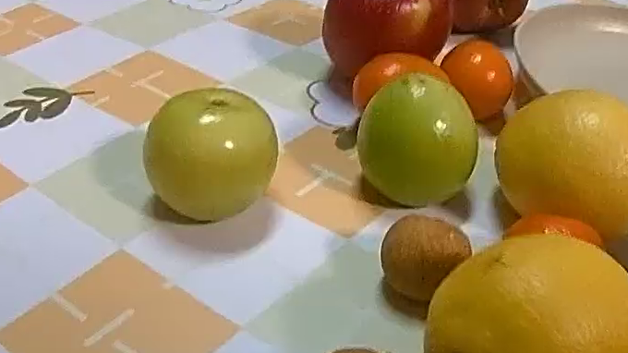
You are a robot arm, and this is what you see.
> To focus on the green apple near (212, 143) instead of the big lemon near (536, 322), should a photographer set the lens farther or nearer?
farther
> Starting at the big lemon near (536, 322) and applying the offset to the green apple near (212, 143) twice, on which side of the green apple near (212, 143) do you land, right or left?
left
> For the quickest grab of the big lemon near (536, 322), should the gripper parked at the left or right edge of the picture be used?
right
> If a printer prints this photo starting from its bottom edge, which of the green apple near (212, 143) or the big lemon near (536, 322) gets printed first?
the big lemon
